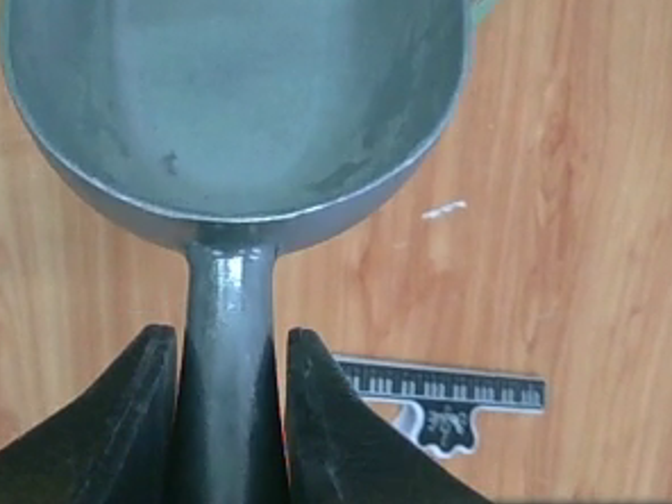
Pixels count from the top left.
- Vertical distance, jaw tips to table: 22.6 cm.
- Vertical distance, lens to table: 35.2 cm.
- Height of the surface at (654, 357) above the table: 0.0 cm.
